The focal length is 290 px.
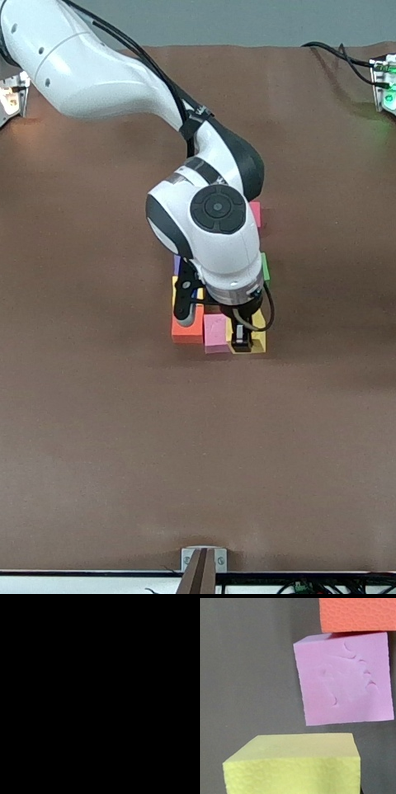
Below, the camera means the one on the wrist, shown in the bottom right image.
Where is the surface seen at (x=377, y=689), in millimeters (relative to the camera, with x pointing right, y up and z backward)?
(54, 4, -191)

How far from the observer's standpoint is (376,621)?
6.96 inches

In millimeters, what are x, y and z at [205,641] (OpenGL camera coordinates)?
(-86, 51, -272)

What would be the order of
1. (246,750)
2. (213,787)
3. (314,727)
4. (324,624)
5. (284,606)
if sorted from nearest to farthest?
(246,750) < (324,624) < (284,606) < (314,727) < (213,787)

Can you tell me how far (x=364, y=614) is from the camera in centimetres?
17.7

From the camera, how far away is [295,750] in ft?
0.44

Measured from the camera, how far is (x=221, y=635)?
0.875 feet

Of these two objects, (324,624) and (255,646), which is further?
(255,646)

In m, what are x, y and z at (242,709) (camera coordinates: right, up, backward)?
(-0.054, -0.014, -0.285)

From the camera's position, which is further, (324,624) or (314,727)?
(314,727)

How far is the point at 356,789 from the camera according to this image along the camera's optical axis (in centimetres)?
12.0

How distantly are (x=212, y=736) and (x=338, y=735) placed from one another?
177 mm

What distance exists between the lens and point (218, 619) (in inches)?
10.35

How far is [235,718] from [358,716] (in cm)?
13.8

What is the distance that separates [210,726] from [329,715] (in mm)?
146

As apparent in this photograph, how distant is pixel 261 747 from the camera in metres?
0.14

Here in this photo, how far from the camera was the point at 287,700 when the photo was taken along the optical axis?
272 mm

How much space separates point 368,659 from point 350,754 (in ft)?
0.28

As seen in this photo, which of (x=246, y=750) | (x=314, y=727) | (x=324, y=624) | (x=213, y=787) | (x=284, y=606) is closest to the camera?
(x=246, y=750)

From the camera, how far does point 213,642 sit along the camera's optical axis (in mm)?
270

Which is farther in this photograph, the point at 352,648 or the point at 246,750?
the point at 352,648

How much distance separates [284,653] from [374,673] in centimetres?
9.8

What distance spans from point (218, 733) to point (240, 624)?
114mm
